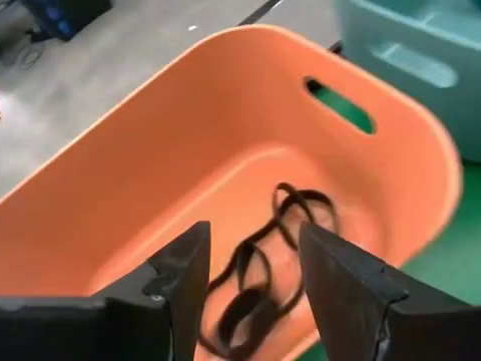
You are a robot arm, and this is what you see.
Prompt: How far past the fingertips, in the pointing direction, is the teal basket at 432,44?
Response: The fingertips would draw even with the teal basket at 432,44 after a forward move of 93 millimeters.

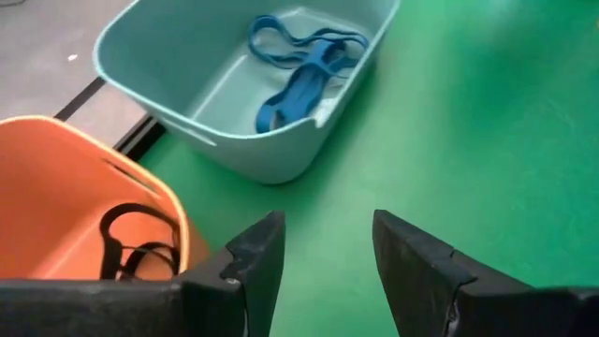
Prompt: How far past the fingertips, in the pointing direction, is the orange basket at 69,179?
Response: The fingertips would draw even with the orange basket at 69,179 after a forward move of 136 millimeters.

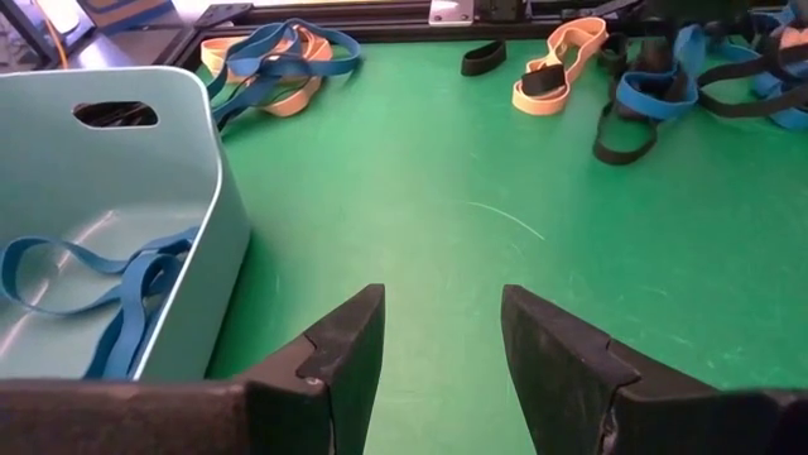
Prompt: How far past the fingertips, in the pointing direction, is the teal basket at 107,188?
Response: The fingertips would draw even with the teal basket after a forward move of 210 millimeters.

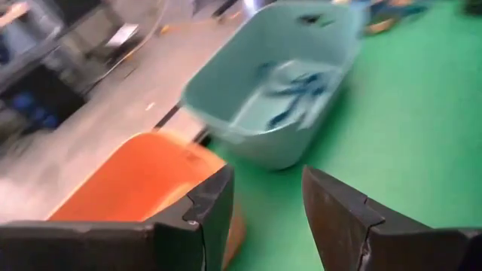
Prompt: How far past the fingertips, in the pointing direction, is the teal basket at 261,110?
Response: The fingertips would draw even with the teal basket after a forward move of 344 millimeters.

